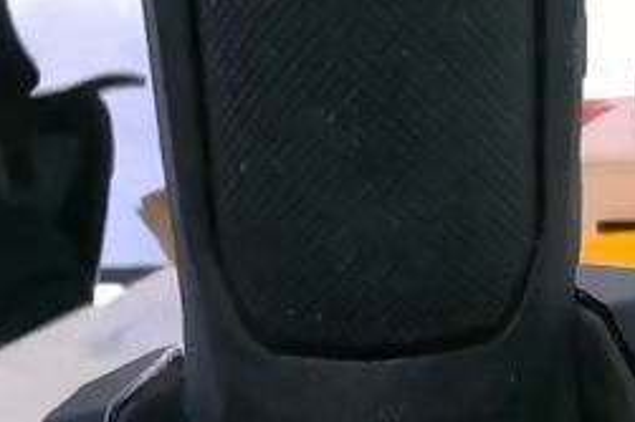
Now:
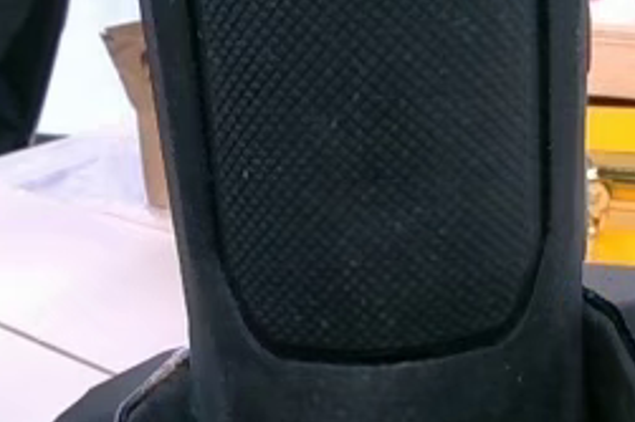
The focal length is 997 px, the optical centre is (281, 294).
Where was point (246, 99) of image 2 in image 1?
on the gripper
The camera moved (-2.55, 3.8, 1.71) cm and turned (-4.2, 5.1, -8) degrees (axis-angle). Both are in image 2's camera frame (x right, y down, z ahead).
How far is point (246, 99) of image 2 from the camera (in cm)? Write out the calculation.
Match in image 1: it moves with the camera, so can't triangulate
Estimated depth ≈ 6.9 cm
